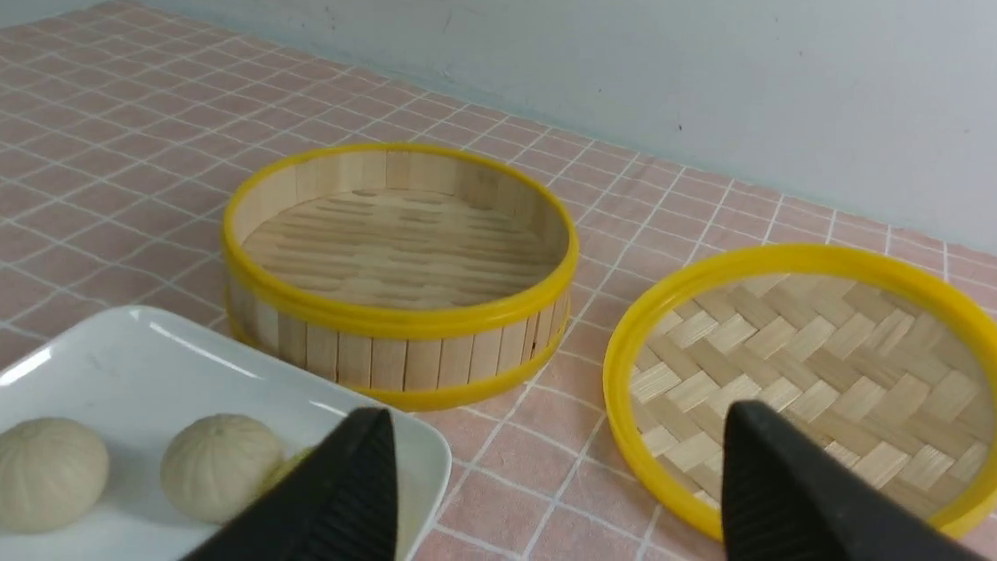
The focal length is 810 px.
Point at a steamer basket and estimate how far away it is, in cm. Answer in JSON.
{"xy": [404, 247], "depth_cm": 55.2}
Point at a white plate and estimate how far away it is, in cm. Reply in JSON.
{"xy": [139, 372], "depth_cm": 44.6}
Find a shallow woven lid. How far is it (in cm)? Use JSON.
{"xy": [815, 344], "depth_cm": 49.5}
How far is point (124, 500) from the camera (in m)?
0.378
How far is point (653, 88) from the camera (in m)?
0.781
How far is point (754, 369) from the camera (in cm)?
49.2
